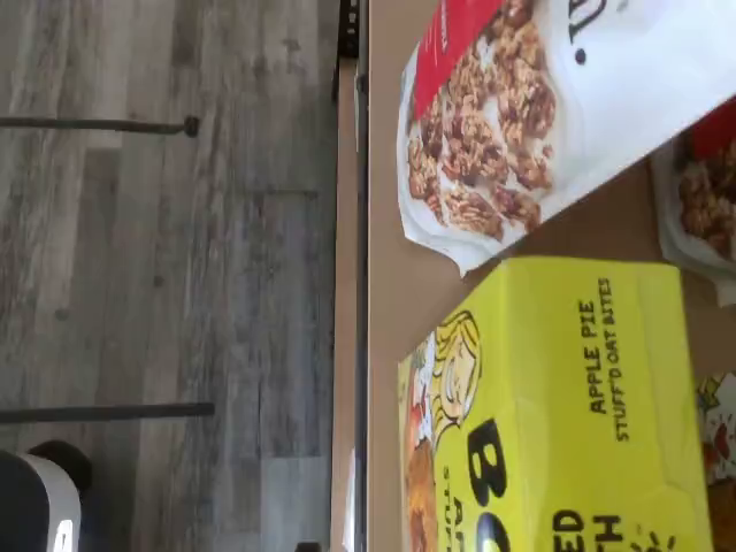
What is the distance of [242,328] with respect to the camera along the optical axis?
1.053 metres

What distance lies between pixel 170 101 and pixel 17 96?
245mm

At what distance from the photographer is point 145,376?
101.9cm

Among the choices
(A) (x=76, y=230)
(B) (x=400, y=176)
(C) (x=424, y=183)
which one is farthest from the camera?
(A) (x=76, y=230)

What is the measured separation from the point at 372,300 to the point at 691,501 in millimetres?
189

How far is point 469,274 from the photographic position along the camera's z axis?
1.108 ft

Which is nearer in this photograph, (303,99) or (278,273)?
(278,273)

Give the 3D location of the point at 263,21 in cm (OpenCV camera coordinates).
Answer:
(-20.0, -46.8, 122.3)

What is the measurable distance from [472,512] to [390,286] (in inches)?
6.26

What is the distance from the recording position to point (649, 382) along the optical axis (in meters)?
0.171

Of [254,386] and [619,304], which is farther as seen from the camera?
[254,386]

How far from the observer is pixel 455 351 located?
21.8 centimetres

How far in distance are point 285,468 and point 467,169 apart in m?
0.805

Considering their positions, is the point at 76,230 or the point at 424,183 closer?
the point at 424,183

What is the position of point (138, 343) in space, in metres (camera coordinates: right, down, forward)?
(-0.355, 0.081, 1.033)

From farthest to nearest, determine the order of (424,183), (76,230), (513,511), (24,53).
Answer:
(24,53) > (76,230) > (424,183) > (513,511)

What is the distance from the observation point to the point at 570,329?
6.81 inches

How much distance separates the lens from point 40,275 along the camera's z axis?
3.451 ft

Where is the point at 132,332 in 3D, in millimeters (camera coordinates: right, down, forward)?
(-365, 66, 1037)

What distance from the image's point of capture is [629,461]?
16.4cm

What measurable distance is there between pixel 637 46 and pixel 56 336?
100.9 cm

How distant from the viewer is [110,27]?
119.5 centimetres

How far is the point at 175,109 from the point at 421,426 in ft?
3.366
